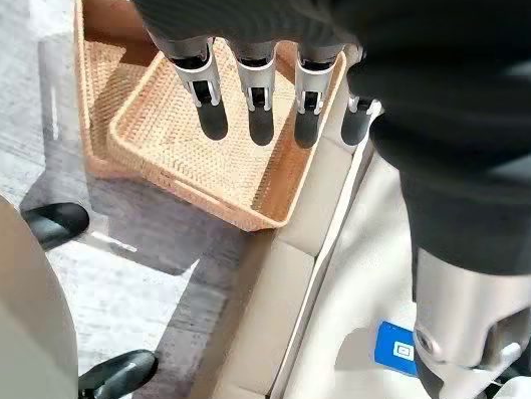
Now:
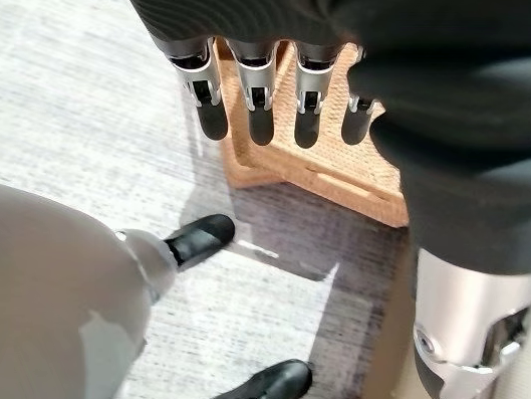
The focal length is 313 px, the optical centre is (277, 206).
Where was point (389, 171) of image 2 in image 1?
[248, 182]
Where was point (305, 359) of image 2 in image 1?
[153, 348]
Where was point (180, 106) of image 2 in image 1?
[36, 80]
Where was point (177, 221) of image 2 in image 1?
[17, 206]
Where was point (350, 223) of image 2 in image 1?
[215, 223]
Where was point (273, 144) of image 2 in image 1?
[126, 147]
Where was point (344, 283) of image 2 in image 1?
[202, 278]
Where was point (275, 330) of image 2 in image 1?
[124, 322]
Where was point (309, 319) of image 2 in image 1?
[162, 310]
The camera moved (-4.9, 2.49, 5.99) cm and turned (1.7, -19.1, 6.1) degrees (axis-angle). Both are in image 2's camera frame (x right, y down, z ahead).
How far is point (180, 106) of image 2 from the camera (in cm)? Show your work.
Same point in image 1: (36, 80)
Lens distortion: small
With the camera's turn undone = (36, 80) rotated by (-1.7, 19.1, -6.1) degrees = (165, 127)
Parallax in y = 127 − 106 = 21 px
Pixels from centre = 127 − 206 = -79 px
Depth = (focal length × move down − pixels from centre × move ahead) ÷ parallax = (313 × 2.49 − (-79) × 5.99) ÷ 21 = (779.37 − (-473.21)) ÷ 21 = 1252.58 ÷ 21 = 59.6 cm
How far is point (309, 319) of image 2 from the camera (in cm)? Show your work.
Same point in image 1: (162, 310)
Lens distortion: small
With the camera's turn undone = (162, 310) rotated by (-1.7, 19.1, -6.1) degrees = (282, 320)
Parallax in x = 282 − 309 = -27 px
Pixels from centre = 282 − 277 = 5 px
Depth = (focal length × move right − pixels from centre × move ahead) ÷ parallax = (313 × (-4.9) − 5 × 5.99) ÷ (-27) = (-1533.7 − 29.95) ÷ (-27) = -1563.65 ÷ (-27) = 57.9 cm
